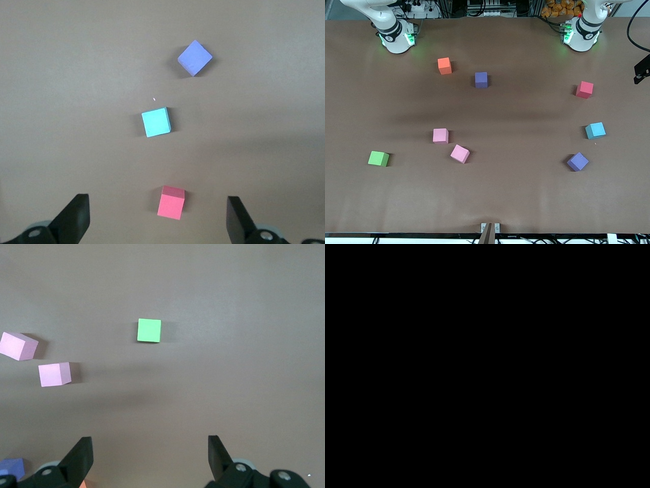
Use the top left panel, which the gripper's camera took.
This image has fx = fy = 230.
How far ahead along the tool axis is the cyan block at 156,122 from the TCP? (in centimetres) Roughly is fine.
42 cm
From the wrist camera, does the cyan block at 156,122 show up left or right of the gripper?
left
